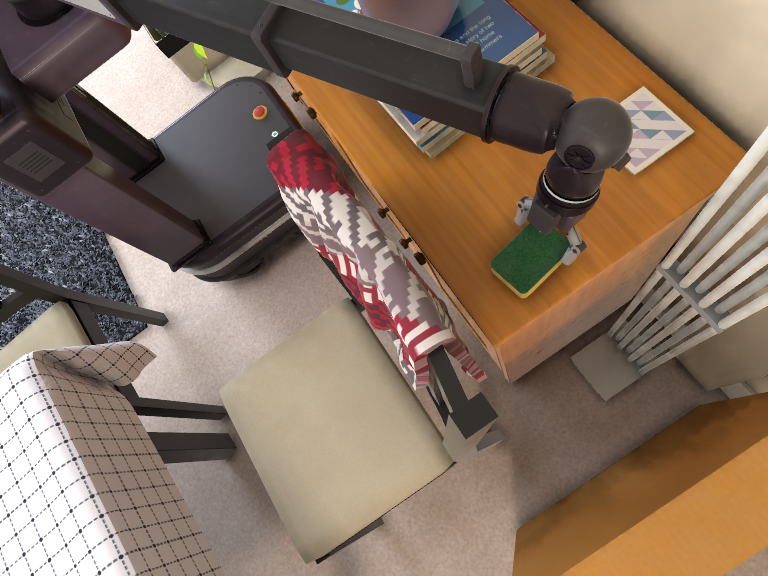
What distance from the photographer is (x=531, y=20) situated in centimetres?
83.8

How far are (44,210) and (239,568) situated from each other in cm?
151.5

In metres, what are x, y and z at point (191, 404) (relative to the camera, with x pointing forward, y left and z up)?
(1.484, 0.542, -0.328)

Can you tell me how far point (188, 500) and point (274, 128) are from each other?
3.751ft

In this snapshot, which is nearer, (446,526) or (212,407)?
(446,526)

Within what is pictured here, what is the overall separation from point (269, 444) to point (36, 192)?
68.0 cm

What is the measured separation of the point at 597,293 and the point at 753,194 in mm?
437

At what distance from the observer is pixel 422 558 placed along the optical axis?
54.61 inches

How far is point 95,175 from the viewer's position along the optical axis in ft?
3.634

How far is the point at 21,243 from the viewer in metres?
2.024

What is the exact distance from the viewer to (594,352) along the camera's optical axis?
1.405 meters

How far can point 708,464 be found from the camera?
0.751 metres

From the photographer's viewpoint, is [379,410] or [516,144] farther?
[379,410]

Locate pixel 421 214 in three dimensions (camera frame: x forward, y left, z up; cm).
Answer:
(79.6, -5.7, 11.1)

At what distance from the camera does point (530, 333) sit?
92.3cm

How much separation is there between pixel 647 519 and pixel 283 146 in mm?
676

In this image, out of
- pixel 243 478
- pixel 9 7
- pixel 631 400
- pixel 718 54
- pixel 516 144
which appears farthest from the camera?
pixel 243 478

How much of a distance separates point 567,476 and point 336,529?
26.08 inches

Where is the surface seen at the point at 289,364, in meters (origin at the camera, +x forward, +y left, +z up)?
(1.110, 0.199, -0.161)

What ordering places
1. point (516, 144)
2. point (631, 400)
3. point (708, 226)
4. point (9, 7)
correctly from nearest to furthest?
1. point (516, 144)
2. point (708, 226)
3. point (9, 7)
4. point (631, 400)

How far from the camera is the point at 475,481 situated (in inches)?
55.31

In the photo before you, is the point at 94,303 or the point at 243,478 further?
the point at 243,478

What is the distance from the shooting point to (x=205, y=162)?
5.176 ft
